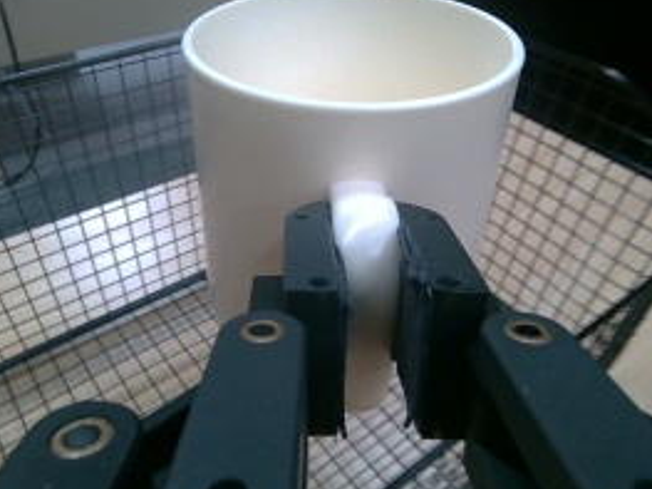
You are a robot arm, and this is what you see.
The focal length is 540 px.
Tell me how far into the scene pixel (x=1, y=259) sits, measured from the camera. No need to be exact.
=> 37 cm.
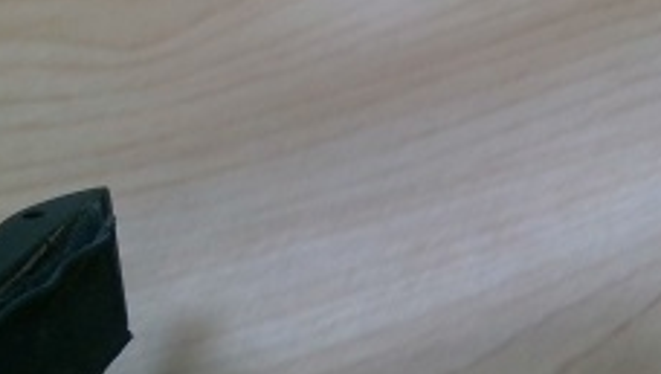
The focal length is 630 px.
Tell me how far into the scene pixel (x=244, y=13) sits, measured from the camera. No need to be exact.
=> 16 cm.
